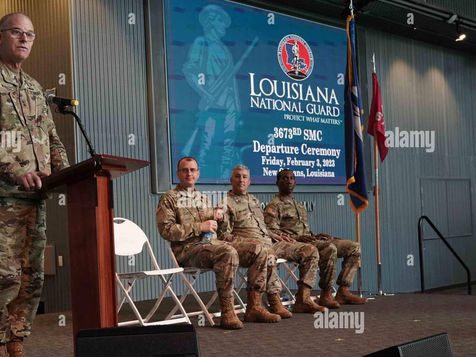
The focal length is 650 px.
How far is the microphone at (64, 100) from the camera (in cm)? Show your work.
Edges: (45, 96), (78, 105)
Physical span parallel to the image plane ≈ 14.5 cm
Span in the image = √((78 − 45)² + (105 − 96)²) = 34 px
Distance from the camera = focal length × physical span ÷ span in the image = 650 × 14.5 ÷ 34 = 277.2 cm
